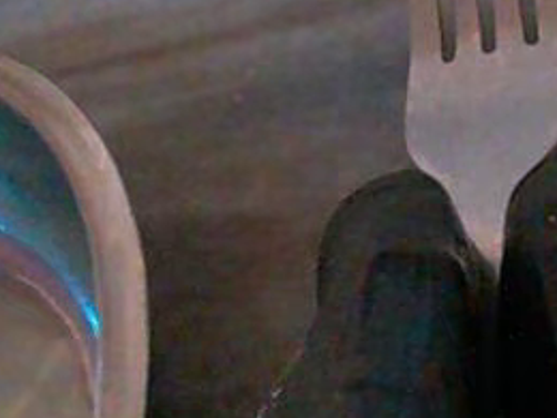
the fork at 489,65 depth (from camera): 10.8 centimetres
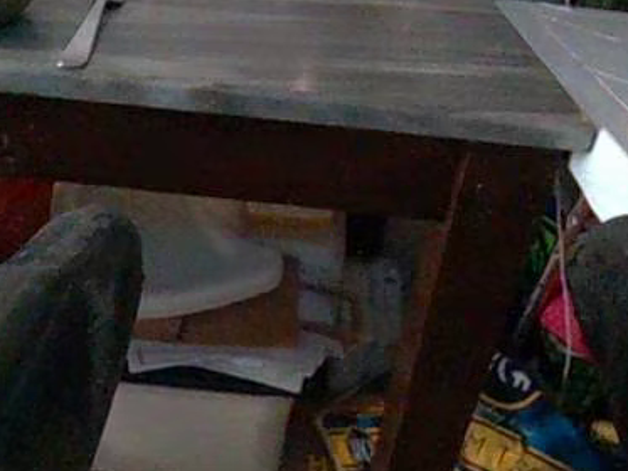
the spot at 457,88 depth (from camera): 42.3 centimetres
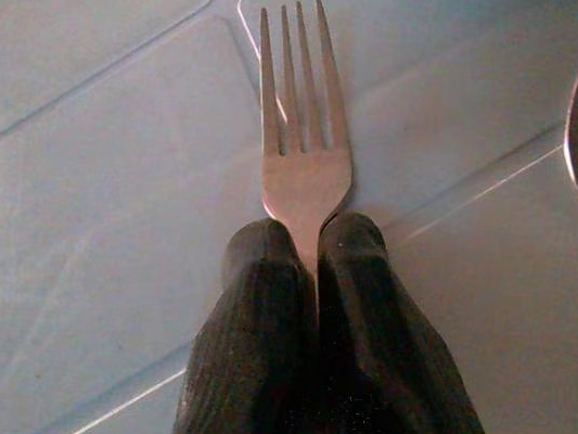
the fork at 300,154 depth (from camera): 11.7 centimetres
